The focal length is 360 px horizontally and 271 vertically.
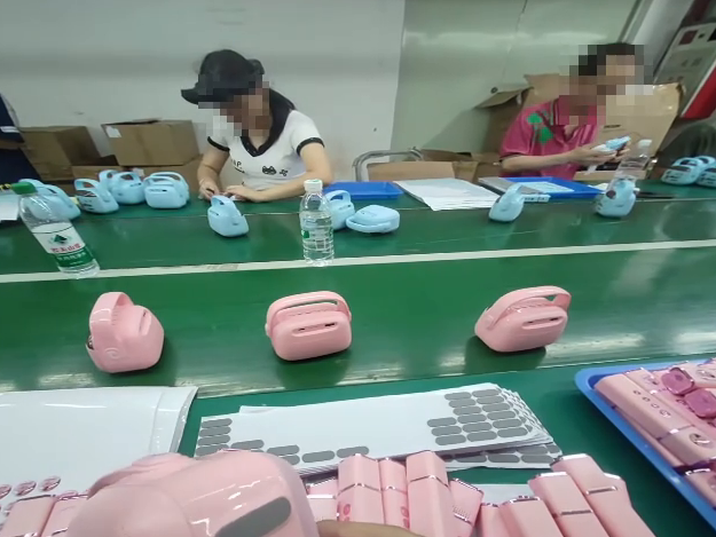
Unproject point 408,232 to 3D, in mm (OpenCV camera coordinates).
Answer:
(131, -123, 996)

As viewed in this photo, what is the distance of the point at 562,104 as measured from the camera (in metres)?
1.34

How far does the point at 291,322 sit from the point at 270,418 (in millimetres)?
153

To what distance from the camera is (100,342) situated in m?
0.39

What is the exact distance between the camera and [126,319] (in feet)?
1.41

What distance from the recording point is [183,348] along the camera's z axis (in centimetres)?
49.3

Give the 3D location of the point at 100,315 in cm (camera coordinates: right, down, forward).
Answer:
(-30.2, 7.2, 39.4)

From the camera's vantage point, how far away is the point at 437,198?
1272 millimetres

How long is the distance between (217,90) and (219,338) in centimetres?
101.3

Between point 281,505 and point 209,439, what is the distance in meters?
0.27

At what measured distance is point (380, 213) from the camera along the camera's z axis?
3.049 feet

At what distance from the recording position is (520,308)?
0.47 m

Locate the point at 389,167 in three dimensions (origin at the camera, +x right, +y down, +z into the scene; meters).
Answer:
(0.155, -0.677, 1.995)

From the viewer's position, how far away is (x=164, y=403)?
371mm

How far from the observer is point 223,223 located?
0.89m

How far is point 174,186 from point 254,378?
3.126ft

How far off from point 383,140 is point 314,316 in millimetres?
3092

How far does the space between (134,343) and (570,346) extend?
61.2 cm
